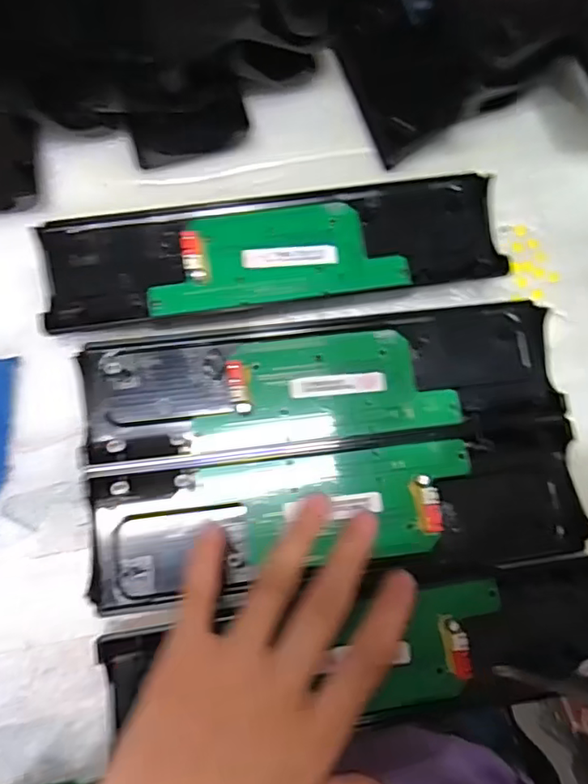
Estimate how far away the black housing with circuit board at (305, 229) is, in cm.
32.2
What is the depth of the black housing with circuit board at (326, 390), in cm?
30.9
